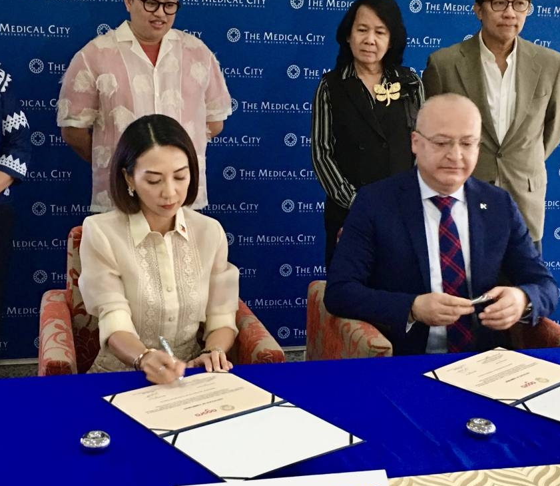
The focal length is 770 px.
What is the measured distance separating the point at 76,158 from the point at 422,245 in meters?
2.10

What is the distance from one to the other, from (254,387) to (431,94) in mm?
2086

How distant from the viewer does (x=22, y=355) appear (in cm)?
383

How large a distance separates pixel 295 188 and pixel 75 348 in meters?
1.96

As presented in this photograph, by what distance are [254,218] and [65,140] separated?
109 centimetres

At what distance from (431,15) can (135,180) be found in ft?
8.16

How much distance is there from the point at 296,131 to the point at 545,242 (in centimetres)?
158

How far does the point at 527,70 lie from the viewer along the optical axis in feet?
11.0

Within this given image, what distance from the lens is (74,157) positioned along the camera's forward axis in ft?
12.0

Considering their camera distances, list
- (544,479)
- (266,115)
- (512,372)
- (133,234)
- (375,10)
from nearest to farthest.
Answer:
(544,479) < (512,372) < (133,234) < (375,10) < (266,115)

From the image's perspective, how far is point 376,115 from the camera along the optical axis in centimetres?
301

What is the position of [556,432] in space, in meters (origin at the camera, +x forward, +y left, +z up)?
(1.36, -0.48, -0.33)

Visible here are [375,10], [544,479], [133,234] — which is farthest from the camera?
[375,10]

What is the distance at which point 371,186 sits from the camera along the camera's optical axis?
7.37ft

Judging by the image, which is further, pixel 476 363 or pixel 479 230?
pixel 479 230

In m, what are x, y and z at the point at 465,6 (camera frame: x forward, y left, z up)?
(3.97, -0.96, 1.22)

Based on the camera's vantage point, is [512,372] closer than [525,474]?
No

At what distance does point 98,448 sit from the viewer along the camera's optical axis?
1240 millimetres

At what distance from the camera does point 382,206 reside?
7.21ft

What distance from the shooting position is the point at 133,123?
2000mm

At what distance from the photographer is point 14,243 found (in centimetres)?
369

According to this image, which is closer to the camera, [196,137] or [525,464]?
[525,464]

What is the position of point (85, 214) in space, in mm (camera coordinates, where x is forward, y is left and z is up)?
(3750, 952, 142)
